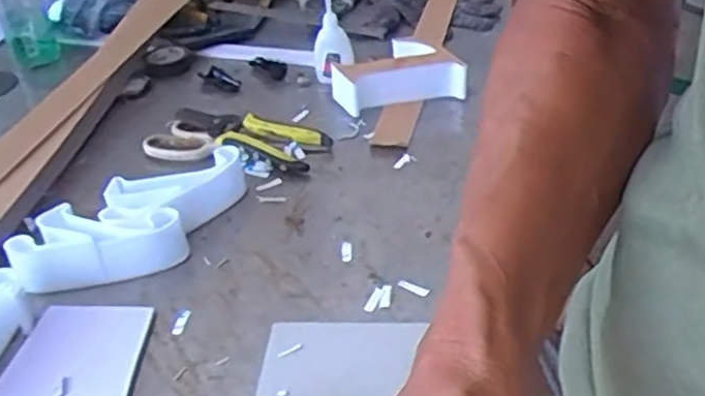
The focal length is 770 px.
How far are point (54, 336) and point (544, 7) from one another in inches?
16.63

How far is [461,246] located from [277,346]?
0.948 feet

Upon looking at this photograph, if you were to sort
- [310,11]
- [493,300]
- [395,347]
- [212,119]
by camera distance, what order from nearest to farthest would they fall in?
[493,300]
[395,347]
[212,119]
[310,11]

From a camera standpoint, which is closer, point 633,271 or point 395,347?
point 633,271

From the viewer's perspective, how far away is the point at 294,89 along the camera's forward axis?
2.935 feet

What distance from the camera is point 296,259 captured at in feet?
2.079

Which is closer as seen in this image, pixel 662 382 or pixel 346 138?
pixel 662 382

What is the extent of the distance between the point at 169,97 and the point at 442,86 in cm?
33.4

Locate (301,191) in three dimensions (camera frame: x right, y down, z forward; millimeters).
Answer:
(-47, -6, 714)

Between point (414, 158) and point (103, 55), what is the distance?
1.309 ft

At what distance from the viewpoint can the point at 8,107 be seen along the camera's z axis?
92.0 cm

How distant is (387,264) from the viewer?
2.021ft

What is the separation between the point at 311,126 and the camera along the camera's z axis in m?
0.807

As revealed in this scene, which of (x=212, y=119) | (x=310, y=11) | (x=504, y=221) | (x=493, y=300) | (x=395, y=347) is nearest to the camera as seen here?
(x=493, y=300)

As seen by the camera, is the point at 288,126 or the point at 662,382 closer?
the point at 662,382

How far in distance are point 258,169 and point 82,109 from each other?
0.739 feet

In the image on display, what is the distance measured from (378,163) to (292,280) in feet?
0.606

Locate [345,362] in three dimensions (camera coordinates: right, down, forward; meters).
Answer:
(-0.005, 0.112, 0.530)

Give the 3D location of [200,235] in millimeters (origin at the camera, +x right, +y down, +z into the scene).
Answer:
(-133, 33, 671)

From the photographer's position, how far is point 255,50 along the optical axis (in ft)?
3.213

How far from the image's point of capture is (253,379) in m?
0.526

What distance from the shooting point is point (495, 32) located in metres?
0.968

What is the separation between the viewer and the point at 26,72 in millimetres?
970
